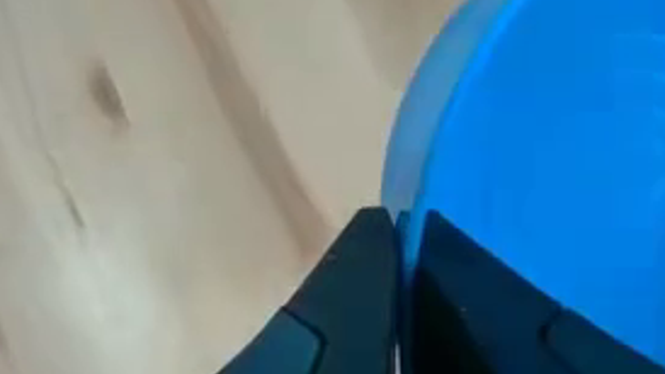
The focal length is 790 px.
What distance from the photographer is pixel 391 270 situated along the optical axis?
3.40 inches

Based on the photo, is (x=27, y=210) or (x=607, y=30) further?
(x=27, y=210)

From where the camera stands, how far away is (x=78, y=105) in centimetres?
28.0

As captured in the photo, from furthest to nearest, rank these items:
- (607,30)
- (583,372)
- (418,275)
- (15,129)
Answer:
(15,129), (607,30), (418,275), (583,372)

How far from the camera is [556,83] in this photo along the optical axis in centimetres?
13.4

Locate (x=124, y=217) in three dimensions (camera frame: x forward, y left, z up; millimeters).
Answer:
(281, 73, -10)

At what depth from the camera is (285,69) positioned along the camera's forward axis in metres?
0.286

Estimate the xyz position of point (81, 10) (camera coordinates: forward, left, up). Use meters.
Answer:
(0.281, 0.091, 0.064)

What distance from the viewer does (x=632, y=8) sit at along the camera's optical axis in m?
0.132

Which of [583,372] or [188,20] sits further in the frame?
[188,20]

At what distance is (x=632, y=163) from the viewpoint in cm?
14.4

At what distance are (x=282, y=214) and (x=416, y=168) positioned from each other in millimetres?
189

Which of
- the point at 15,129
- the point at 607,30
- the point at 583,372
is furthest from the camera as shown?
the point at 15,129

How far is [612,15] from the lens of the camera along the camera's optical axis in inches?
5.20

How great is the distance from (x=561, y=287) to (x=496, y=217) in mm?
20

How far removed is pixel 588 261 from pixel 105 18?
201 mm

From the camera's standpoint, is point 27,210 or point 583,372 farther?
point 27,210

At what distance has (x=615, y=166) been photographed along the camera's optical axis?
5.65 inches

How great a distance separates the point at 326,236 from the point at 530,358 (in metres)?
0.220

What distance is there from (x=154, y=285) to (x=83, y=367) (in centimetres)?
3.7

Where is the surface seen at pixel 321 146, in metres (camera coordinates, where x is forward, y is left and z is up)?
(0.287, 0.004, 0.015)

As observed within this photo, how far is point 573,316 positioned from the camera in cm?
7.6

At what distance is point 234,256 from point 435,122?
0.645 ft
